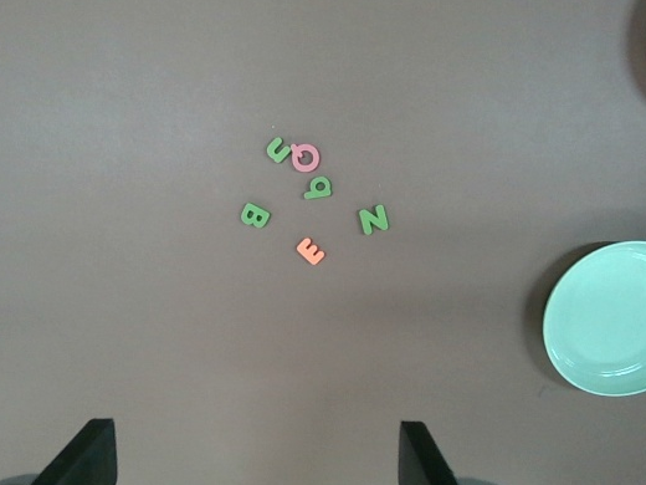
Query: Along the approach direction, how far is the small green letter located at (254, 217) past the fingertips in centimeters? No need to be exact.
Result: The forward distance from the fingertips along the gripper's pointing direction to the small green letter located at (254, 217) is 43 centimetres.
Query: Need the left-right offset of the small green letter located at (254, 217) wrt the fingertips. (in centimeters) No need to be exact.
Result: The lateral move that lines the hand up with the small green letter located at (254, 217) is 3 centimetres left.
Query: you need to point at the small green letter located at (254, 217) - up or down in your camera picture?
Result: For pointing at the small green letter located at (254, 217), the required shift in the wrist image is up.
